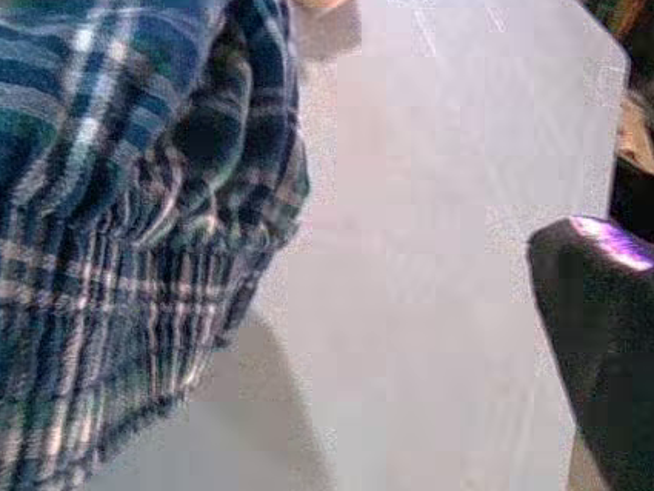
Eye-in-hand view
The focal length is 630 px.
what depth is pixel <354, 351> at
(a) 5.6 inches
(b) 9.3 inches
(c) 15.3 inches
(b) 9.3 inches
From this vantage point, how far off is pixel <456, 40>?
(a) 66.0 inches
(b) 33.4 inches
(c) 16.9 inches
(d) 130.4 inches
(c) 16.9 inches
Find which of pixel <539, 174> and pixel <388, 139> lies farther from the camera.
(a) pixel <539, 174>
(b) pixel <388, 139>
(a) pixel <539, 174>
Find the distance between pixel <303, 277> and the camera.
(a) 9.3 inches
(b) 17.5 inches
(a) 9.3 inches
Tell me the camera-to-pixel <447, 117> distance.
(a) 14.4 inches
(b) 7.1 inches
(a) 14.4 inches
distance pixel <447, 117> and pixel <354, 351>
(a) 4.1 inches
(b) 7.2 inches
(b) 7.2 inches
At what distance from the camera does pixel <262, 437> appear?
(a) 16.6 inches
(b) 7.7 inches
(b) 7.7 inches
